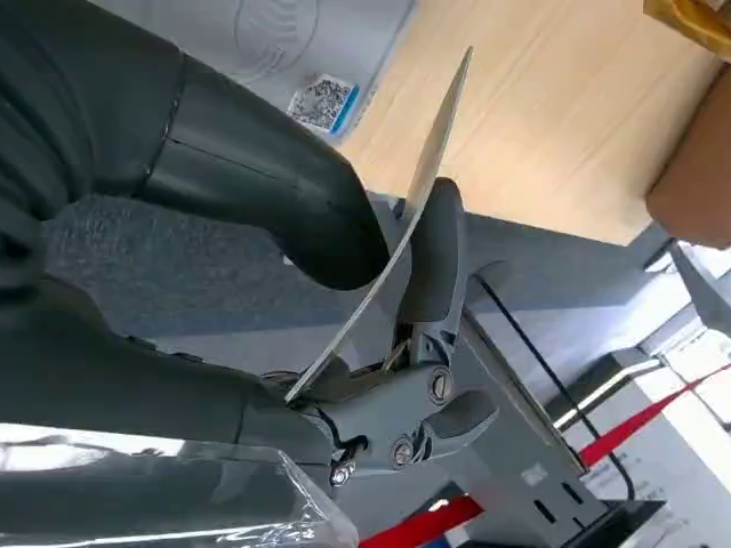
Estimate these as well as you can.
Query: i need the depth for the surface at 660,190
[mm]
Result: about 453 millimetres
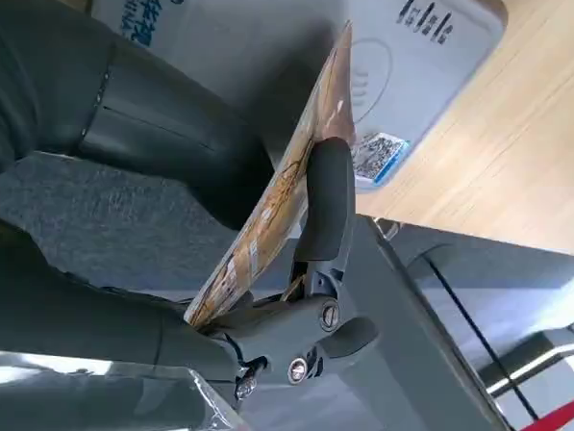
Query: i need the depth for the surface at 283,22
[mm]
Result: about 110 millimetres
